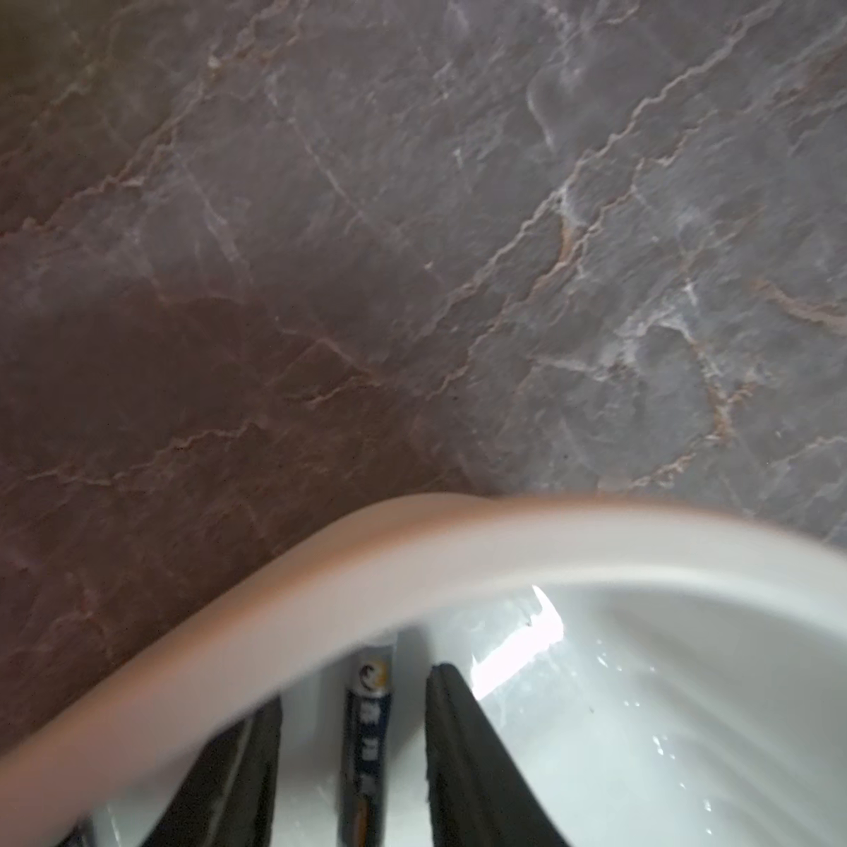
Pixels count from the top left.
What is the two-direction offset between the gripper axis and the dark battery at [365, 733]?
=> Right by 0.002 meters and down by 0.008 meters.
